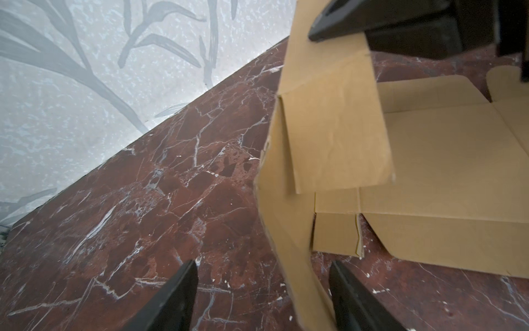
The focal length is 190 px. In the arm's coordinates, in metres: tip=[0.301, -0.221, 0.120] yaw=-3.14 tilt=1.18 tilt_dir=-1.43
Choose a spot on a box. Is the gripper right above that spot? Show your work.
Box: at (447, 214)
Going straight down, the gripper lands at: (299, 299)
Error right in the image ≈ 0.150 m
Error up in the image ≈ 0.057 m
Image right, in the arm's axes = (cos(yaw), sin(yaw)) = (cos(-3.14), sin(-3.14)) = (-1.000, -0.002)
Image up, in the arm's axes = (-sin(yaw), cos(yaw)) = (0.002, -1.000)
Move = error right × image right + error up × image up = 0.150 × (-1.000, -0.002) + 0.057 × (0.002, -1.000) = (-0.150, -0.057) m
Target = tip + move = (0.301, -0.221) + (-0.150, -0.057) = (0.151, -0.278) m
Length of the move = √((-0.150)² + (-0.057)²) = 0.160 m
Lined up (within 0.02 m)? 0.160 ≥ 0.02, so no
